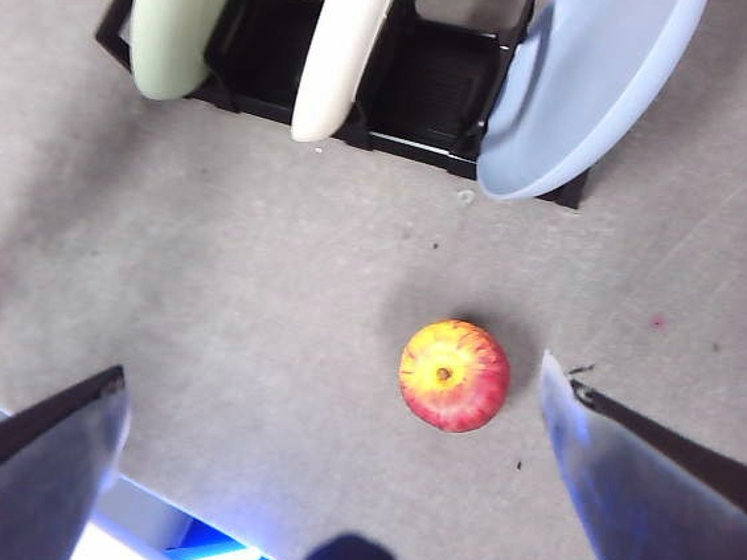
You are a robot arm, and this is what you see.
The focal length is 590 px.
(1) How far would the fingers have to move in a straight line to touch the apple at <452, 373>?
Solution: Approximately 9.8 in
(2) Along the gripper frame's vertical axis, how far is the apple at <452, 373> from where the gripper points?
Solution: 4.8 in down
